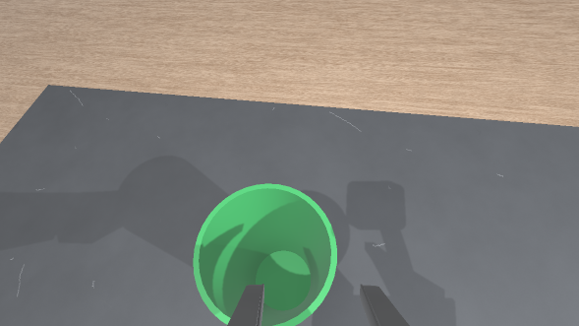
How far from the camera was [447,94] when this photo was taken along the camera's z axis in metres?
1.31

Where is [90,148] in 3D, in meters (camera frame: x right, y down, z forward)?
(-0.241, -0.018, 0.331)

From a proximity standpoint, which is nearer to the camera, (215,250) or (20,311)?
(215,250)

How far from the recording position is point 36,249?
0.27 metres

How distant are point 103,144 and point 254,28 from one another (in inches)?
61.33

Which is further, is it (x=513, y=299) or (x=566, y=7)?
(x=566, y=7)

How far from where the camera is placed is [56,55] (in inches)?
66.75

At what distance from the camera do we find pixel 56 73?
1.61 m

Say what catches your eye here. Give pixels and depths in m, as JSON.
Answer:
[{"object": "cup", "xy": [266, 253], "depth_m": 0.245}]

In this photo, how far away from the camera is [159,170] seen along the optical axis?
0.31m

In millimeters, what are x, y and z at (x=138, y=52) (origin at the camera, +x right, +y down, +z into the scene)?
(-913, -662, 1645)

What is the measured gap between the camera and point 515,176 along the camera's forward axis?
0.28m

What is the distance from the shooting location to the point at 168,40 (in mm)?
1679

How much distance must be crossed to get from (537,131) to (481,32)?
1554 mm

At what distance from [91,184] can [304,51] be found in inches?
55.61

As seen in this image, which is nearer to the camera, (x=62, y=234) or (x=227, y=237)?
(x=227, y=237)

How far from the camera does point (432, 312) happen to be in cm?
22.5

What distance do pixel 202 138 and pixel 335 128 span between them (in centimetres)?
15.4
